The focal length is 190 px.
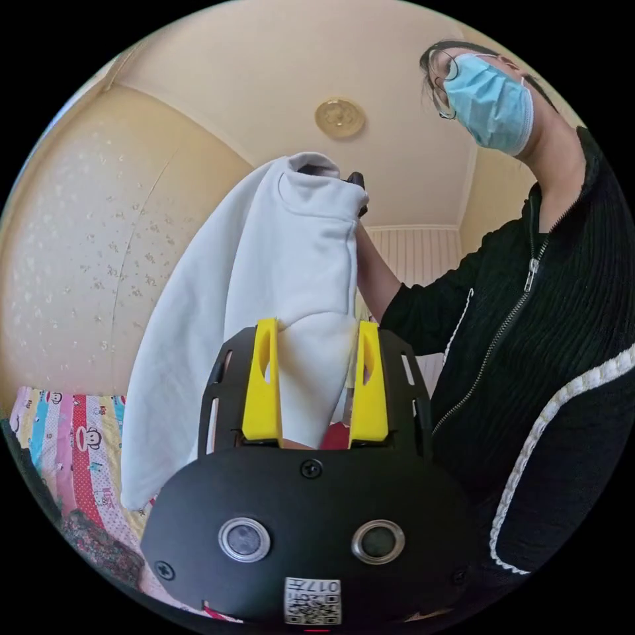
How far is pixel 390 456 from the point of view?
49mm

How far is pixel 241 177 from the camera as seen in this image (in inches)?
64.29

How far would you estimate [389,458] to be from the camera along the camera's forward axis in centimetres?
4.8
